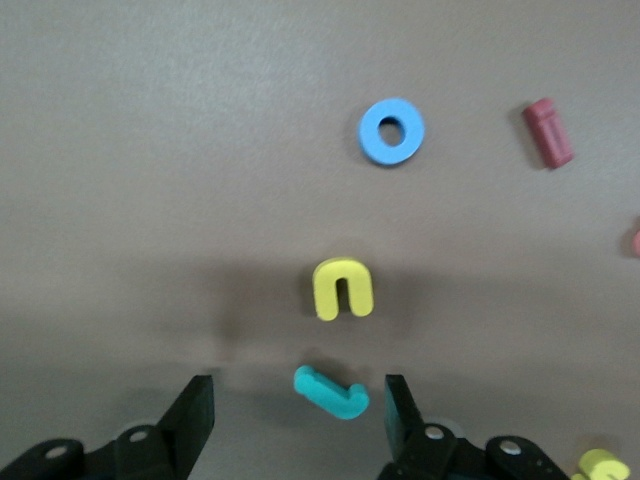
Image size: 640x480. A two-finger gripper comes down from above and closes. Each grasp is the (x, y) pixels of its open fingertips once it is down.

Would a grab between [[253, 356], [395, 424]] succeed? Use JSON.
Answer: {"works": true}

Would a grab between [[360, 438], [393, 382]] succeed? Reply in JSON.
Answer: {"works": false, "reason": "misses"}

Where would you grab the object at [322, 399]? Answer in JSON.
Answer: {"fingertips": [[311, 424], [345, 353]]}

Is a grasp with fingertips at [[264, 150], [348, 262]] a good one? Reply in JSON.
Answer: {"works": false, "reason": "finger_hits_object"}

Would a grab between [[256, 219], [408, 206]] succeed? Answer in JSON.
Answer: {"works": false, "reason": "misses"}

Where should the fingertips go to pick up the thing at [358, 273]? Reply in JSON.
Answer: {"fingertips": [[285, 287], [396, 282]]}

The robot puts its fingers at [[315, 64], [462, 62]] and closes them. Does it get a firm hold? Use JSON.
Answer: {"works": false, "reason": "misses"}

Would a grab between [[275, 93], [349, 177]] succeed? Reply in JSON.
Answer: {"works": false, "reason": "misses"}

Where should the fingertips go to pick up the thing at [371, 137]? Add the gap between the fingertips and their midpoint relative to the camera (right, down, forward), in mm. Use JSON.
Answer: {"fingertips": [[363, 78], [413, 184]], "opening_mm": 46, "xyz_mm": [26, -44, 152]}

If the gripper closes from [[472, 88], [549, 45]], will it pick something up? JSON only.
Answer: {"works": false, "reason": "misses"}

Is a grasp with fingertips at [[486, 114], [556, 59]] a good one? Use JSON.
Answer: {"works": false, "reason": "slips"}

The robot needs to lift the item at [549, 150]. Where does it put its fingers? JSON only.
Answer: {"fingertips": [[512, 153], [579, 115]]}

